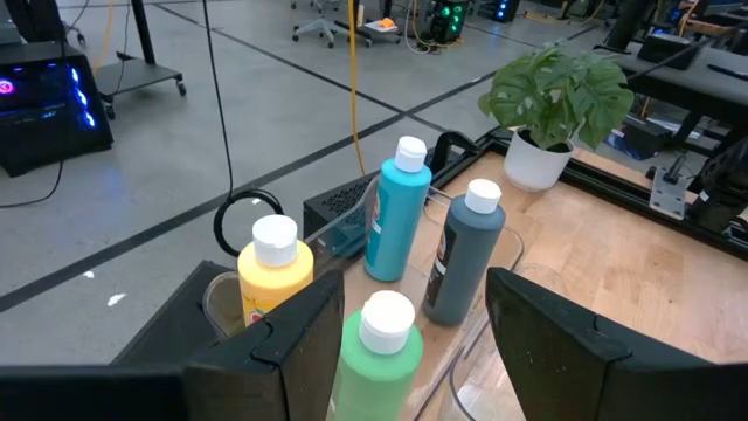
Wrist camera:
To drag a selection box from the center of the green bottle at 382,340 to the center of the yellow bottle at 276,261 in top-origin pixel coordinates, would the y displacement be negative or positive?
negative

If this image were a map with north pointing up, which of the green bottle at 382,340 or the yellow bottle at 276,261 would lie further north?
the yellow bottle

